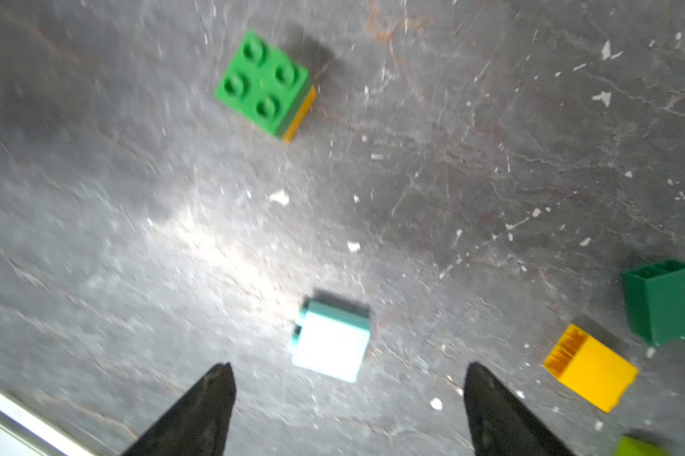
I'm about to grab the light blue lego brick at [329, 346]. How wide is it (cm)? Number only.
4.0

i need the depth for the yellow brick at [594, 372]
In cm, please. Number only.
17.6

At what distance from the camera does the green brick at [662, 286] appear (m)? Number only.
0.172

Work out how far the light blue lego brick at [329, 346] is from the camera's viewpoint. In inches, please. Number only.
7.0

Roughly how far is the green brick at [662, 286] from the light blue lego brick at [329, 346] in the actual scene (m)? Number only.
0.196

